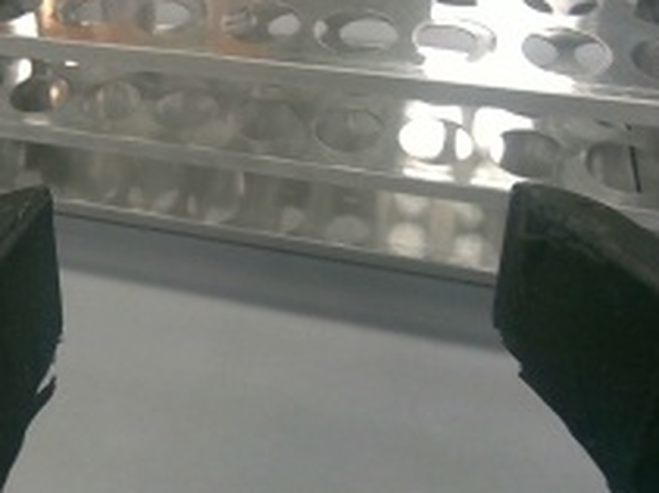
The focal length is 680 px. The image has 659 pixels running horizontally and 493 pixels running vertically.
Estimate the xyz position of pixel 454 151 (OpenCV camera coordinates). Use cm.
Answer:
(3.0, -2.3, 17.2)

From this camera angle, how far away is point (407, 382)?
189mm

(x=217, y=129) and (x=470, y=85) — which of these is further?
(x=217, y=129)

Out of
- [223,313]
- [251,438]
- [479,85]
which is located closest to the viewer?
[479,85]

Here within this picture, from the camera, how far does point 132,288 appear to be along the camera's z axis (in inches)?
8.02

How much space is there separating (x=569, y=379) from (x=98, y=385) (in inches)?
5.20

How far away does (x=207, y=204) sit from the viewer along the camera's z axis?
0.214 meters

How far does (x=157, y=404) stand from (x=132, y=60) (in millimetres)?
90

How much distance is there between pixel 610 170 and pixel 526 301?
0.288 ft

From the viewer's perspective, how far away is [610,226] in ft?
0.298

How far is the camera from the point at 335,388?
187mm

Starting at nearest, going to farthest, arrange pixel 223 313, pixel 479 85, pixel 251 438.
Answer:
pixel 479 85 < pixel 251 438 < pixel 223 313

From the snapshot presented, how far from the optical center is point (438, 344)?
0.650ft

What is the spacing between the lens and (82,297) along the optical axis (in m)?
0.200

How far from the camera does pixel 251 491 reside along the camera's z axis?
166 millimetres

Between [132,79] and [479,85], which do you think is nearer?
[479,85]

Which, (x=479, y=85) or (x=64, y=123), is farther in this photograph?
(x=64, y=123)

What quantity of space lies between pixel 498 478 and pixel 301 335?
0.062m

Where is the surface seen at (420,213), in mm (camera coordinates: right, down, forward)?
(27, -10, 213)

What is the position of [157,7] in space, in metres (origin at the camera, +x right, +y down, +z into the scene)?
(-0.044, -0.062, 0.169)

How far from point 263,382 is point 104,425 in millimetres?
44

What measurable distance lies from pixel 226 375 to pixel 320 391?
26mm

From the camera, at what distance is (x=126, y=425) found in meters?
0.174
